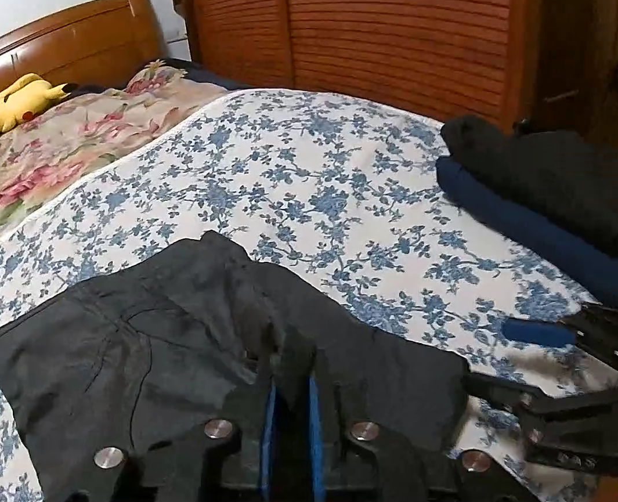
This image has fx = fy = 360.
Along the viewing direction, how far away is the black garment seen at [132, 348]? Report lengths in centimetres.
28.9

Along the viewing direction, how far away is the blue-flowered bedsheet seen at [306, 186]? Report lengths in centimetres.
50.0

Along the viewing direction, how far away is the yellow plush toy seen at [16, 101]? Report lengths in centimetres.
102.9

Along the viewing direction, how far away is the floral blanket seen at [62, 145]? Report lengths in centimetres.
89.5

Along the viewing direction, how far away is the point at [340, 38]? Report lengths in centimetres.
81.3

Along the viewing direction, how far away is the point at [504, 284]? Report lengths in centimetres.
32.1

How much farther into the scene does the point at [55, 18] lie than the point at [114, 153]? Report lengths in centimetres.
36.7

From this vantage point, how far off is the point at [566, 474]? Report lengths in centimetres.
18.3

